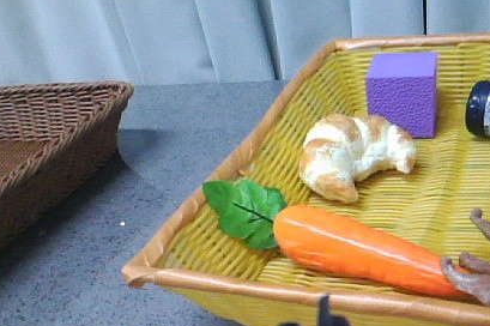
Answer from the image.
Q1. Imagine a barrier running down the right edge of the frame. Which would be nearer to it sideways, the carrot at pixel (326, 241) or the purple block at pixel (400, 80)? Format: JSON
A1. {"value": "the purple block"}

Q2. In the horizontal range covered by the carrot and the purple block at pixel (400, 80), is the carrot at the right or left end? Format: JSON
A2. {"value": "left"}

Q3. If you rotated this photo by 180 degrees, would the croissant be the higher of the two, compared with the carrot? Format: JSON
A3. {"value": "no"}

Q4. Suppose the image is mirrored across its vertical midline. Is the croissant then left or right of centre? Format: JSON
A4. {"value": "left"}

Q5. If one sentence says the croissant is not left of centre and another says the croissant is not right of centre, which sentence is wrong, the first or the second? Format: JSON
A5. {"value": "the second"}

